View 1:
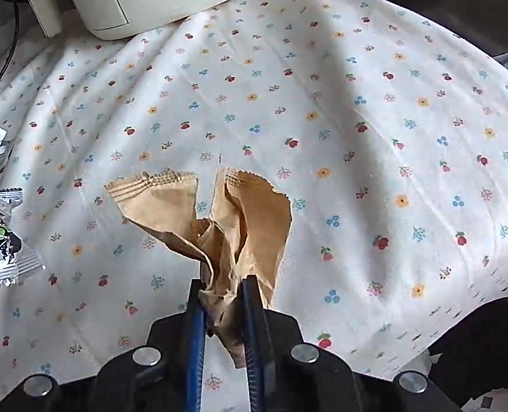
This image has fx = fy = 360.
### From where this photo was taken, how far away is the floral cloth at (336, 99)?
229 millimeters.

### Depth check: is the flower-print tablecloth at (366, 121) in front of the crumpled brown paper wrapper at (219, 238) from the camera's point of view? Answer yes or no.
No.

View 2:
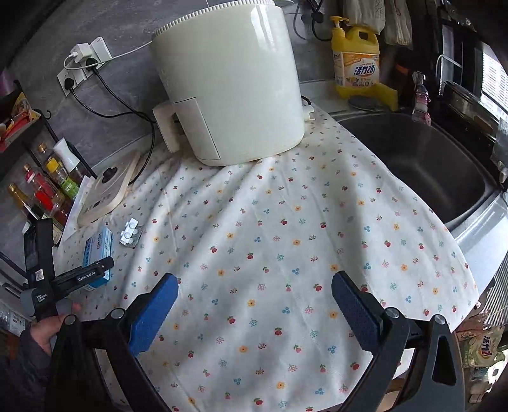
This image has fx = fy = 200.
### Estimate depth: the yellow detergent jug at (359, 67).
330 millimeters.

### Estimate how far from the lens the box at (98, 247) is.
253 millimeters.

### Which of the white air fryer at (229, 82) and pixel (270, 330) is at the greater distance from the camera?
The white air fryer at (229, 82).

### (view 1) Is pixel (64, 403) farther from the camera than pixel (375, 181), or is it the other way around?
Pixel (375, 181).

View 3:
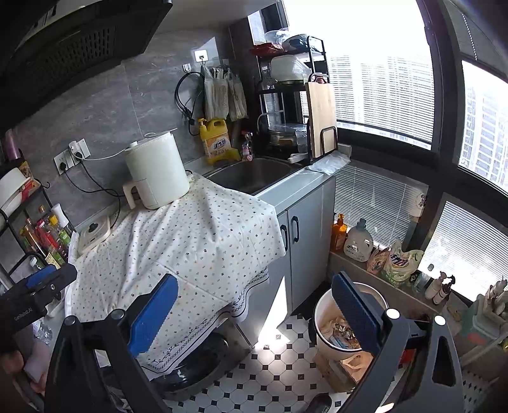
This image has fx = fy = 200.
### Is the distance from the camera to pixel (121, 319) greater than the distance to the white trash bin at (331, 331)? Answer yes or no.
No.

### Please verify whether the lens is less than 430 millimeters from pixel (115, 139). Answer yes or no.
No.

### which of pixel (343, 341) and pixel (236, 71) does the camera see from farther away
Pixel (236, 71).

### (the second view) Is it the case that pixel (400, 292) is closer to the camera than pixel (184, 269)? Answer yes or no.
Yes.

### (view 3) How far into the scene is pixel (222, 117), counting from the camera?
877 millimeters.

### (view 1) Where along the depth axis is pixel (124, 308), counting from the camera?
181 millimeters.

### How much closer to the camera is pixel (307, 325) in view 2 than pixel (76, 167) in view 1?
95 millimeters.

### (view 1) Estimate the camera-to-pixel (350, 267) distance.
172 millimeters.

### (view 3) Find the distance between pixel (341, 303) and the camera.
94 millimeters.

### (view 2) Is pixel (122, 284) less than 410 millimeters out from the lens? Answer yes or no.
Yes.

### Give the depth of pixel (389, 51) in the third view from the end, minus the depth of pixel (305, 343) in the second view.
96 millimeters.

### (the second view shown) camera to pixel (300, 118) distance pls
283 millimeters.

